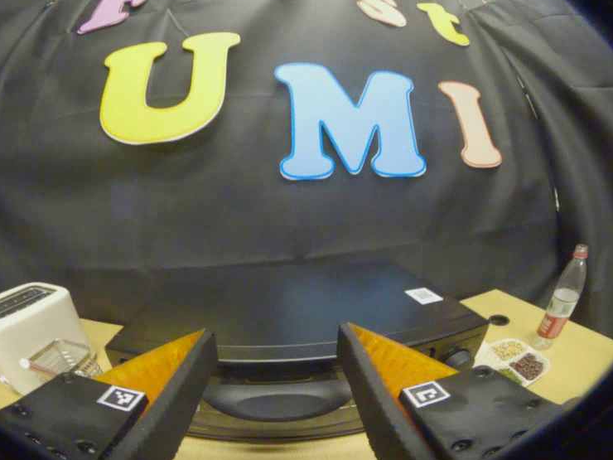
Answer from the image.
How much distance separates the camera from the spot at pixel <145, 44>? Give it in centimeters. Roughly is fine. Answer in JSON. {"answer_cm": 40}
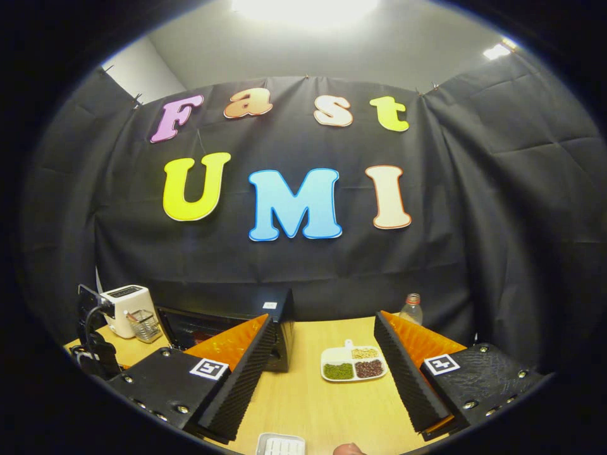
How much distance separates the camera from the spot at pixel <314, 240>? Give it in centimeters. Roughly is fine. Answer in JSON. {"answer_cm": 72}
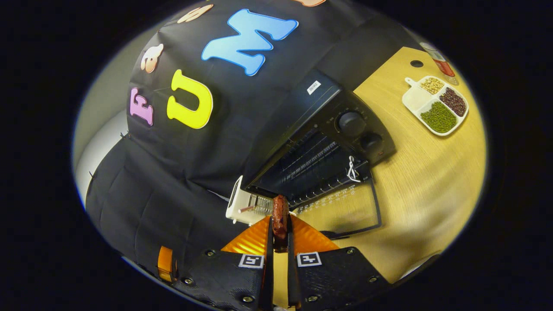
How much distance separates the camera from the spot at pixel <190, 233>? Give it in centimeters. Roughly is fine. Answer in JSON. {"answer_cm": 84}
